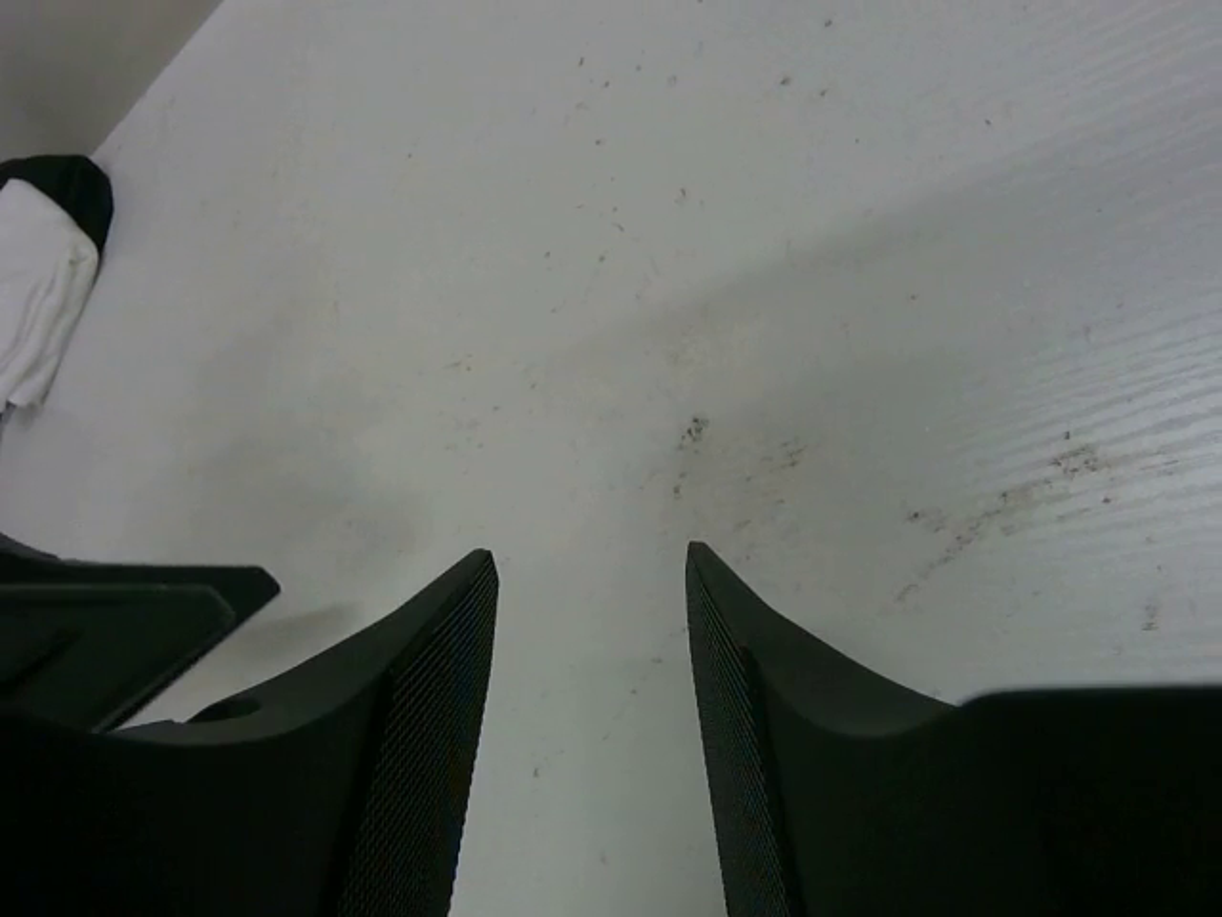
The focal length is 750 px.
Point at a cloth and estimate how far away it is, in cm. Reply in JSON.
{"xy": [48, 256], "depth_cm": 59.1}
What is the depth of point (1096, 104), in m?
0.171
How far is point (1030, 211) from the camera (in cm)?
17.5
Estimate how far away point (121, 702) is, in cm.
20.3
